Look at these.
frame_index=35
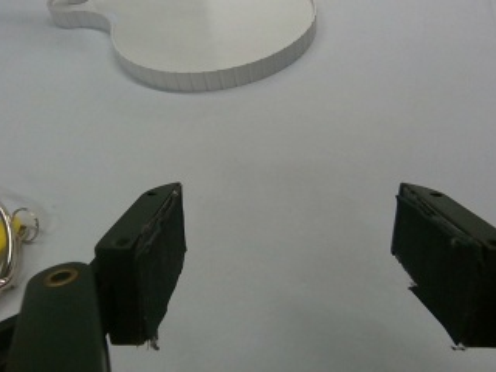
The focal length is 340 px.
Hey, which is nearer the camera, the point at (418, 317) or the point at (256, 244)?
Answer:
the point at (418, 317)
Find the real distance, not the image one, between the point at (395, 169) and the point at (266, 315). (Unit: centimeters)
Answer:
roughly 10.4 centimeters
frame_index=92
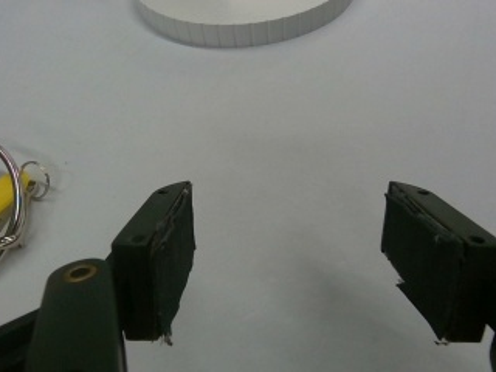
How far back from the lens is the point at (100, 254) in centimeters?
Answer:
roughly 14.4 centimeters
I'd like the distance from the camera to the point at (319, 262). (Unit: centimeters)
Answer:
roughly 13.4 centimeters
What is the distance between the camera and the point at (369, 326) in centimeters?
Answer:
roughly 11.9 centimeters
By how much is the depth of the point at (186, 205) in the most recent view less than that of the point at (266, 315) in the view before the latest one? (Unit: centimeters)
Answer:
5.0 centimeters
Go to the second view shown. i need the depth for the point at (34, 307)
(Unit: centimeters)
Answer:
roughly 13.4 centimeters
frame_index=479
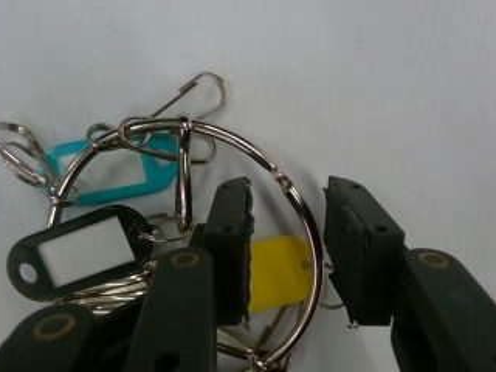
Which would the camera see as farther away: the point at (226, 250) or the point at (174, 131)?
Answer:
the point at (174, 131)
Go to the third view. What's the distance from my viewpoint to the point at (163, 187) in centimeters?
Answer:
roughly 11.7 centimeters
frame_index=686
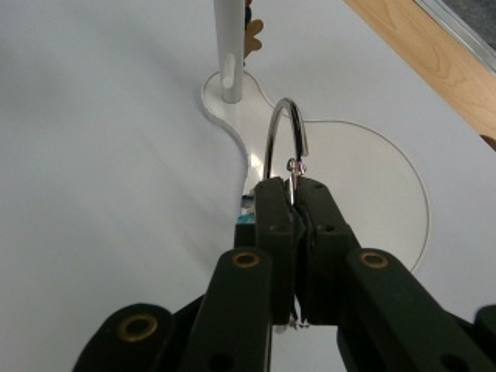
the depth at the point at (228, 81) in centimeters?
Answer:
roughly 28.5 centimeters
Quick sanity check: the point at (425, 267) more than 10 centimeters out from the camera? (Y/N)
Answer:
Y
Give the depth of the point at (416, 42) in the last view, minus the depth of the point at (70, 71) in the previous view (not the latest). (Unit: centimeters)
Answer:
26.0 centimeters
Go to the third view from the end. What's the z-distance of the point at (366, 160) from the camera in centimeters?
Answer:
roughly 15.8 centimeters
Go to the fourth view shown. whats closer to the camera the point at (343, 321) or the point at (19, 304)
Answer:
the point at (343, 321)
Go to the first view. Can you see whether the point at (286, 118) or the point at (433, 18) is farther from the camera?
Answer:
the point at (433, 18)
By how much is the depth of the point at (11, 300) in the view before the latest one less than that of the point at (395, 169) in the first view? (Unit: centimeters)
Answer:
6.0 centimeters
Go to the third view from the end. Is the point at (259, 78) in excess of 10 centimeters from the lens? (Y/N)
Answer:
Y
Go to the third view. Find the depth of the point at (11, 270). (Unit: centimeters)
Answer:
roughly 10.7 centimeters
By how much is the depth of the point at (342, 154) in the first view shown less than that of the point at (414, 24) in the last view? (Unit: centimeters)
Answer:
19.6 centimeters
